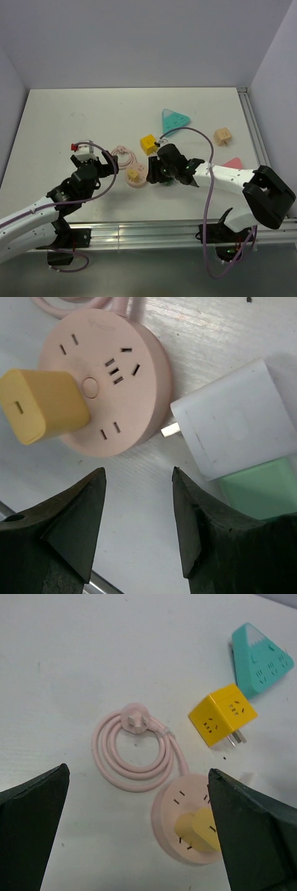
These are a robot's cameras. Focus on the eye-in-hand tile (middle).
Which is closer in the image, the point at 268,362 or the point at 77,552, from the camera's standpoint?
the point at 77,552

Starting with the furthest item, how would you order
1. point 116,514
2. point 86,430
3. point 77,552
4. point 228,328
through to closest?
point 116,514 → point 86,430 → point 228,328 → point 77,552

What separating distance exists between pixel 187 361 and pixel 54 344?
0.094 m

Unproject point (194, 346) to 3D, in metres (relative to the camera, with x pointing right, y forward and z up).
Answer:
(0.030, 0.159, 0.065)

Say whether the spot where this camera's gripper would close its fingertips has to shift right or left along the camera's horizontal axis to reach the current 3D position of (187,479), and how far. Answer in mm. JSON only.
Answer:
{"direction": "right", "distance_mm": 26}

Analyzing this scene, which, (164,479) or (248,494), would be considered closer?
(248,494)

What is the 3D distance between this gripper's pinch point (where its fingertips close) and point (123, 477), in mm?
60

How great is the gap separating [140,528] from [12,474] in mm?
160

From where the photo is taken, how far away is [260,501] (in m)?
0.141

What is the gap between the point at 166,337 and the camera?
16.4 centimetres

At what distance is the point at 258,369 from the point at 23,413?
12.9cm

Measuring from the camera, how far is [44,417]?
0.135 m

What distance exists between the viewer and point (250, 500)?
14.3 cm

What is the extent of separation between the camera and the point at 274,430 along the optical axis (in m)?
0.125

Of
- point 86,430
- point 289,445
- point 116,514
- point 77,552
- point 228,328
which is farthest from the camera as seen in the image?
point 116,514

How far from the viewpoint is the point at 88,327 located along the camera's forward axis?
0.510 feet

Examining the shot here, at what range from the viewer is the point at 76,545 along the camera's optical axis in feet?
0.299

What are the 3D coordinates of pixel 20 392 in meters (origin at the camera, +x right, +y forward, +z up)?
(-0.073, 0.136, 0.030)

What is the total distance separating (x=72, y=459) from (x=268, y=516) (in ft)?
0.546

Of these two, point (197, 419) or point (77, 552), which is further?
point (197, 419)

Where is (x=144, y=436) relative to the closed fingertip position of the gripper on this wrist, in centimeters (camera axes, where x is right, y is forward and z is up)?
(0.4, 1.7, 2.4)

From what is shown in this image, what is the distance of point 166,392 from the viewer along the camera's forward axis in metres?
0.161

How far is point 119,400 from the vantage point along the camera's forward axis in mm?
158

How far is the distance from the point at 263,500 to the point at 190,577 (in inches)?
2.89

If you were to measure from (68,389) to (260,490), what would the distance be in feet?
0.441

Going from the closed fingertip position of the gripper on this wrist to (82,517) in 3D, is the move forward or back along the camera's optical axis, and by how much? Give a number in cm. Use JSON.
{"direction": "back", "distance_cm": 5.0}

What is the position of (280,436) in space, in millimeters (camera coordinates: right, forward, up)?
(68, 125, 5)
